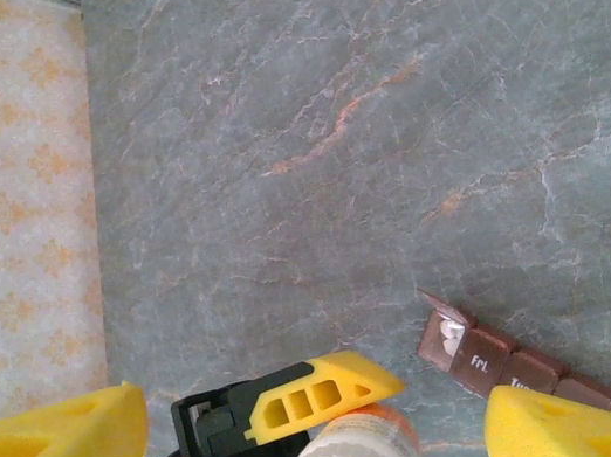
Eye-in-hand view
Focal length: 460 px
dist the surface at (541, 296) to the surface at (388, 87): 17.9 centimetres
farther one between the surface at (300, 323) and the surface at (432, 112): The surface at (300, 323)
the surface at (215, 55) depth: 46.4 centimetres
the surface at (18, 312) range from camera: 66.9 centimetres
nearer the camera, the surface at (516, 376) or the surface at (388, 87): The surface at (516, 376)
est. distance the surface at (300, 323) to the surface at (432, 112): 21.4 centimetres
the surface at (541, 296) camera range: 27.7 centimetres
